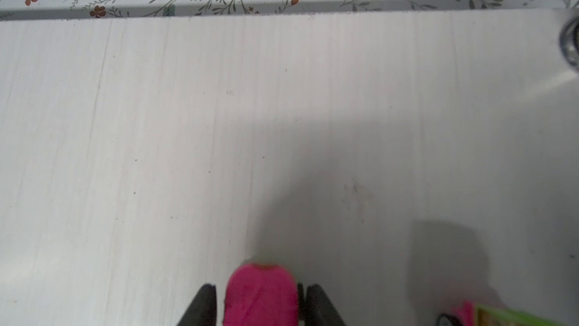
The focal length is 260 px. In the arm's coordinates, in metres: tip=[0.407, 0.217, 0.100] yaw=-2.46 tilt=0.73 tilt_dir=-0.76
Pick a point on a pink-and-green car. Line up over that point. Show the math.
Pink-and-green car: pixel (261, 322)
Where the gripper would land: (258, 298)
Offset right in the image ≈ 0.003 m
Offset up in the image ≈ -0.004 m
Image right, in the arm's axes = (cos(yaw), sin(yaw)) = (cos(-2.46), sin(-2.46)) = (-0.777, -0.630)
Image up, in the arm's axes = (-sin(yaw), cos(yaw)) = (0.630, -0.777)
Move = offset right · image right + offset up · image up = 0.003 · (-0.777, -0.630) + (-0.004) · (0.630, -0.777) = (-0.005, 0.001) m
Target = tip + move = (0.407, 0.217) + (-0.005, 0.001) = (0.402, 0.218) m
Length of the move = √((-0.005)² + 0.001²) = 0.005 m
Lined up to begin with (within 0.02 m)? 0.005 < 0.02, so yes
